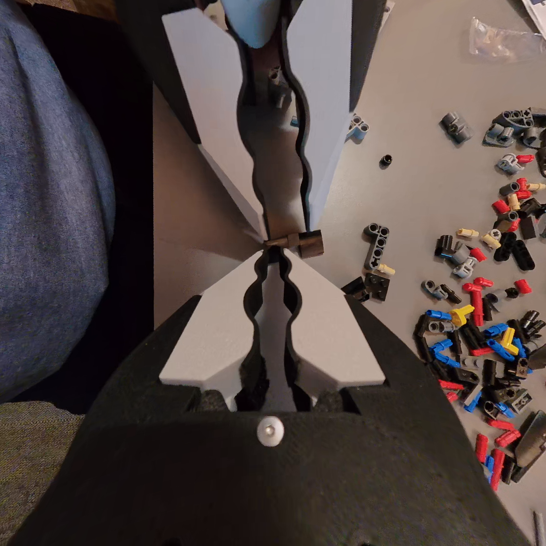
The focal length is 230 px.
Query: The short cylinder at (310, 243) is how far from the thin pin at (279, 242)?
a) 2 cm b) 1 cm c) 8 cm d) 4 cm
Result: a)
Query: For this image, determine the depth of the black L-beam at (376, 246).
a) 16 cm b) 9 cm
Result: a)
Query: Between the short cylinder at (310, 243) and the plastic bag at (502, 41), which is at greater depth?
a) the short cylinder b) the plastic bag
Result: b)
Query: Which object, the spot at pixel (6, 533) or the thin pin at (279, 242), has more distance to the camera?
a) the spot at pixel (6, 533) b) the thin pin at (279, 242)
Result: a)
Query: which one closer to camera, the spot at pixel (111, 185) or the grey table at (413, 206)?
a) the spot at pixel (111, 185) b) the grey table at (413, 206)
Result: b)
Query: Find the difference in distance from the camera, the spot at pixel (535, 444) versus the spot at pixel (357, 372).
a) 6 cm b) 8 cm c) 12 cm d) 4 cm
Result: b)
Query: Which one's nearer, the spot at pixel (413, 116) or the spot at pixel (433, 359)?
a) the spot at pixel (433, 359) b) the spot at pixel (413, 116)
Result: a)
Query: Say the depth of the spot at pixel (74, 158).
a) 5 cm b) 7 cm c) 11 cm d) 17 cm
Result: d)
